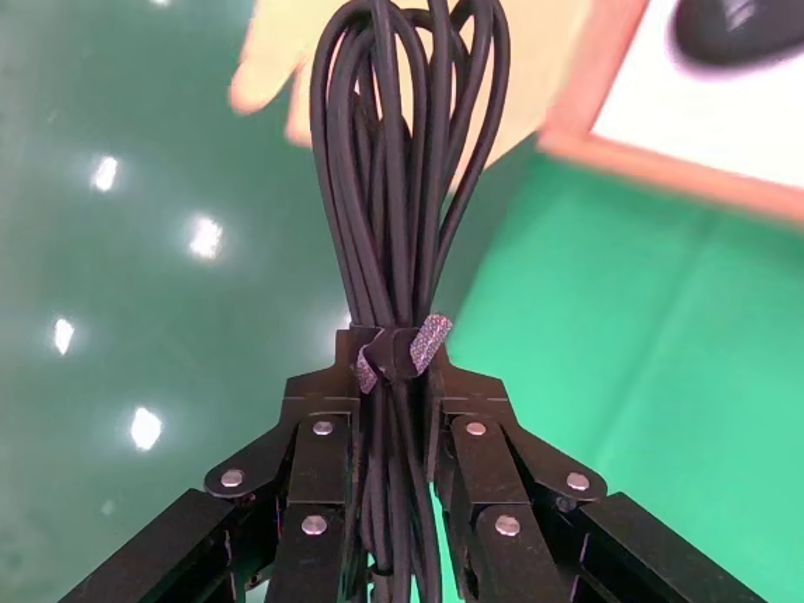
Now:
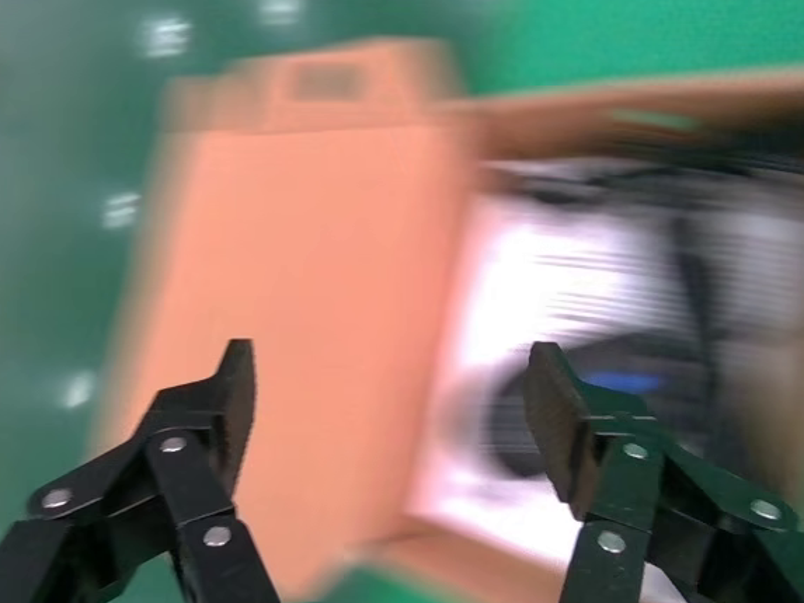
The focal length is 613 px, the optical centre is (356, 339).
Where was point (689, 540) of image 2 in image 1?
on the gripper
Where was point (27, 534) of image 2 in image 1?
on the gripper
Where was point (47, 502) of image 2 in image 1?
on the gripper
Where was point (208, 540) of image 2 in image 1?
on the gripper
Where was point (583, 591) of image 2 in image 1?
on the gripper
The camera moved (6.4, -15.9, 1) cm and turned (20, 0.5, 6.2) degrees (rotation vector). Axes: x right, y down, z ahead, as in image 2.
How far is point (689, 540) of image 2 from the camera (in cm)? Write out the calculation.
In image 1: it moves with the camera, so can't triangulate
Estimated depth ~ 11.1 cm
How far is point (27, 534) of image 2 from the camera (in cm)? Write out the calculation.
In image 1: it moves with the camera, so can't triangulate
Estimated depth ~ 9.5 cm
